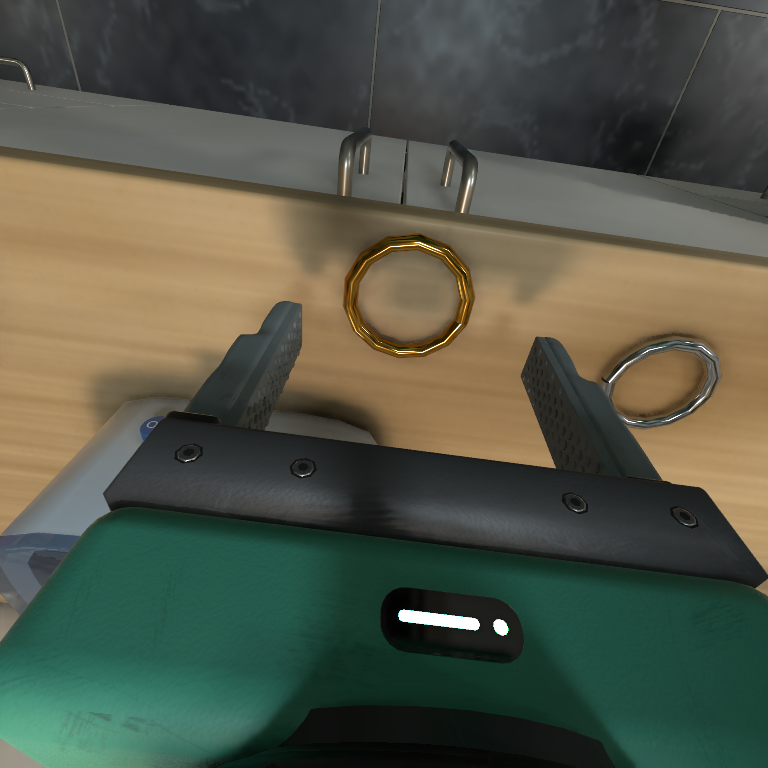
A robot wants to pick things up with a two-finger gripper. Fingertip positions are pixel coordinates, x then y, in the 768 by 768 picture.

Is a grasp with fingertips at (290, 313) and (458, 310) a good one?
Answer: No

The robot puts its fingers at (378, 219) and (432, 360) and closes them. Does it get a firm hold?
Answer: Yes

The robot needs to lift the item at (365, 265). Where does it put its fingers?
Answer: [[321, 297], [495, 297]]

